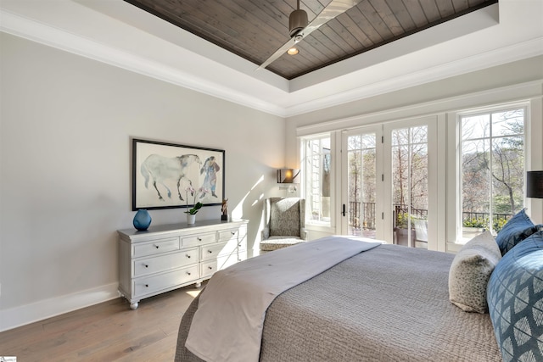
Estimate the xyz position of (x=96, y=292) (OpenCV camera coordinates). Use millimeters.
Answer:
(-1884, 1204, 2684)

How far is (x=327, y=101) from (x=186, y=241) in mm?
3085

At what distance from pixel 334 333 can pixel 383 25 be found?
300cm

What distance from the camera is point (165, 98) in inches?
128

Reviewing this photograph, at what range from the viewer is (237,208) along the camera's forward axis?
4.07 meters

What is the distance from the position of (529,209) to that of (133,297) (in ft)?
13.8

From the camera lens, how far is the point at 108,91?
2.80m

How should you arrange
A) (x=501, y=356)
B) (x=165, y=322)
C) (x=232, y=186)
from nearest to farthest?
1. (x=501, y=356)
2. (x=165, y=322)
3. (x=232, y=186)

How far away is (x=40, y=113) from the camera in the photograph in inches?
94.4

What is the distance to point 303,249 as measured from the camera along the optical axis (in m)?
2.08

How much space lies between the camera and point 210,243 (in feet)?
10.6

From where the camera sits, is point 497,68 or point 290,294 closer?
point 290,294

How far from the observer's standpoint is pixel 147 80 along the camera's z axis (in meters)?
3.10

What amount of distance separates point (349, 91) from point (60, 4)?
3451 millimetres

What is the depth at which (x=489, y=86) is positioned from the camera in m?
2.82

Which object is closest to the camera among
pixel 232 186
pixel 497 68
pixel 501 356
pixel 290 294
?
pixel 501 356

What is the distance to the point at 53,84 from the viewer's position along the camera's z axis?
247 cm

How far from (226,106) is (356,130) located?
2.08 meters

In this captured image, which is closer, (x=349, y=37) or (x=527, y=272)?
(x=527, y=272)

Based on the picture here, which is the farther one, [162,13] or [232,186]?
[232,186]

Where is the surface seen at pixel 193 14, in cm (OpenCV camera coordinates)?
(-79, -169, 253)

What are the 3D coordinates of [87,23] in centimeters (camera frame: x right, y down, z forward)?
(-172, -148, 234)

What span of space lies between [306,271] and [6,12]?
331 cm
